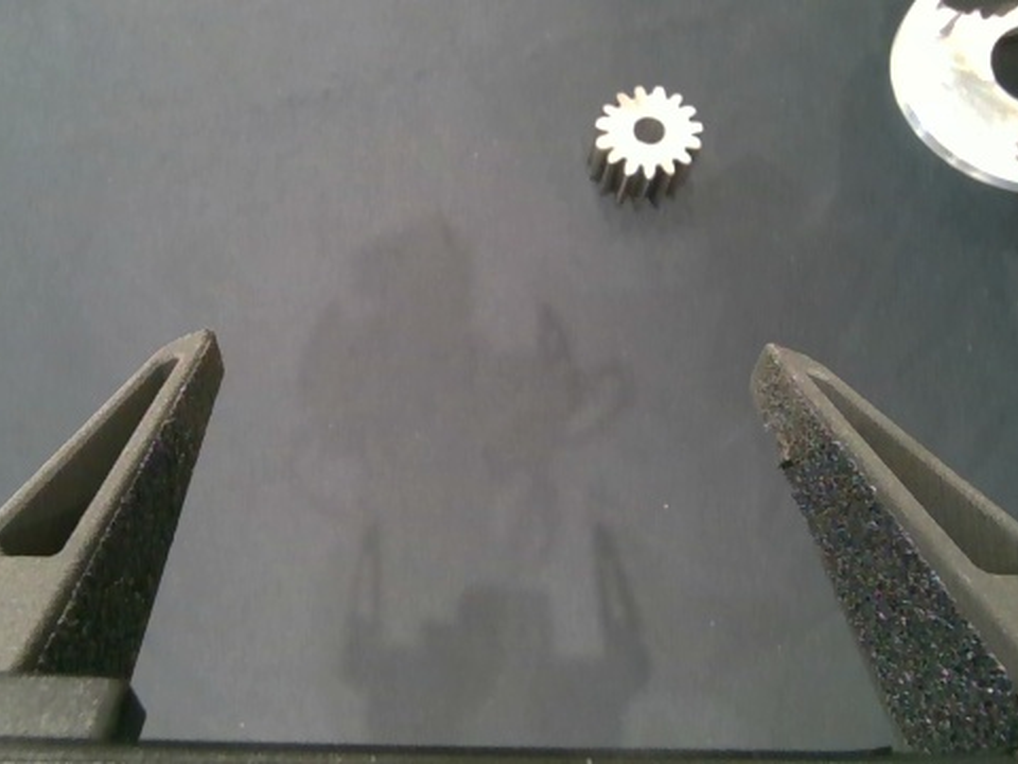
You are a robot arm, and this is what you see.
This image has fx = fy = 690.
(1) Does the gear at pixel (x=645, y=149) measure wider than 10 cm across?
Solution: no
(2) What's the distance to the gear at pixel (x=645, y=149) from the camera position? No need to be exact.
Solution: 33 cm
